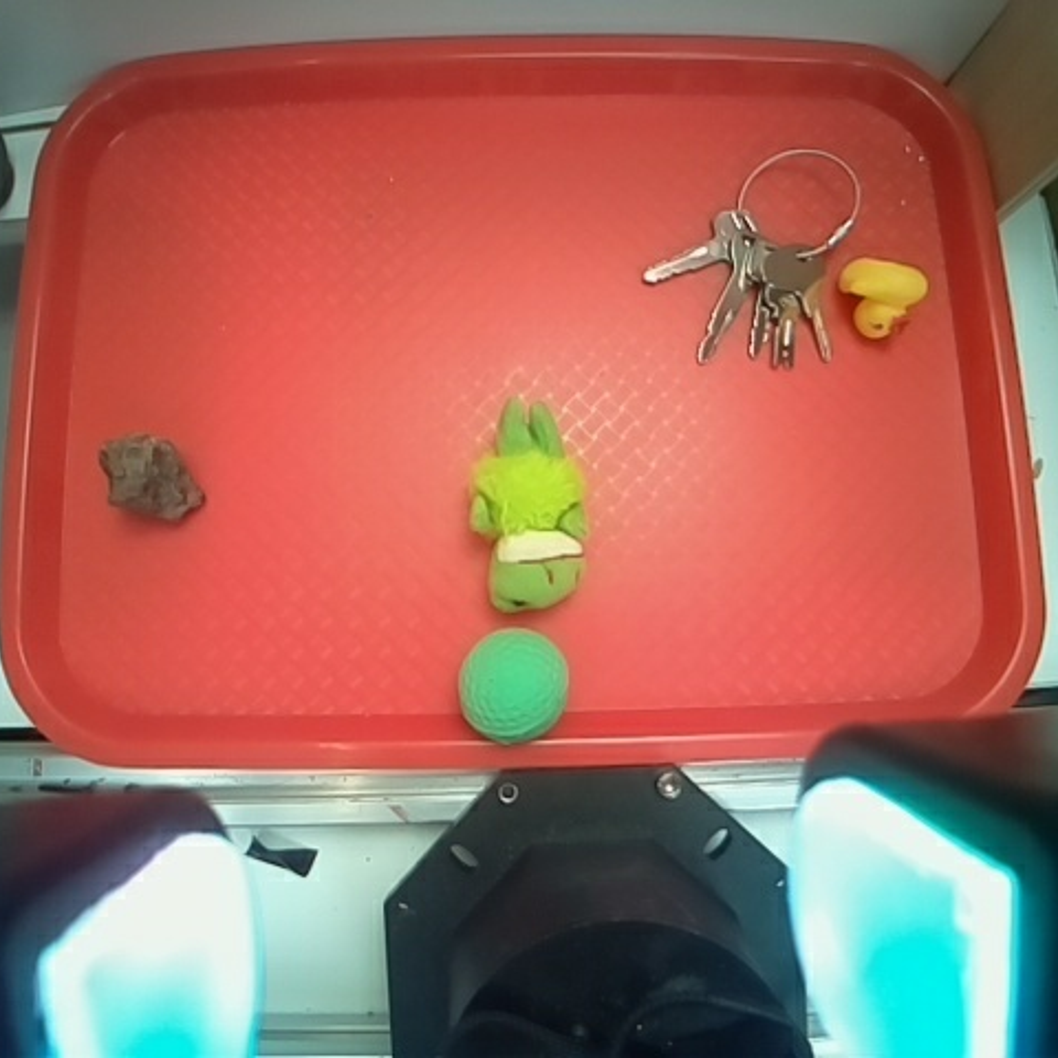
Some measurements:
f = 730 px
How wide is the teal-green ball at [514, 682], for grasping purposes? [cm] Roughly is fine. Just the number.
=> 4
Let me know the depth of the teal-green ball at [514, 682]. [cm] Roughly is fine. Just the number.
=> 26
